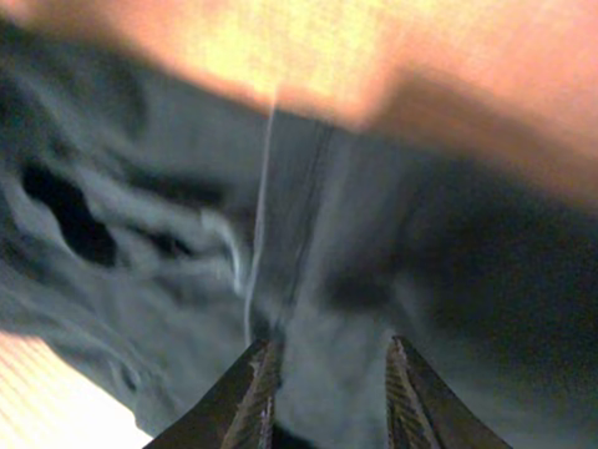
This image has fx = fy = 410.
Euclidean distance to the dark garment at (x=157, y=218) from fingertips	12.1 centimetres.
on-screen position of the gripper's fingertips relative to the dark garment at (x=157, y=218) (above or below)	Below.
